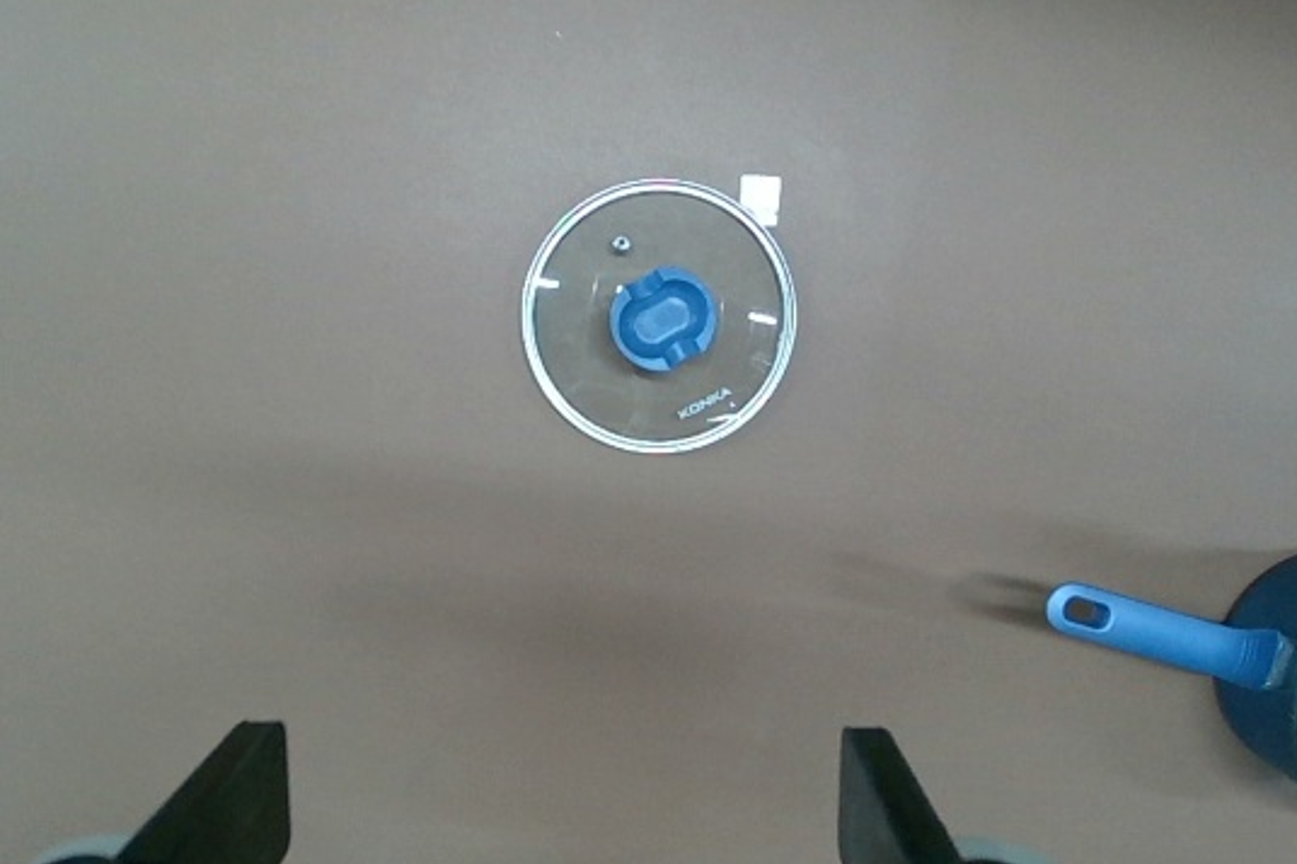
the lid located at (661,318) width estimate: 17.0cm.
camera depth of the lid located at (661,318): 54.0cm.
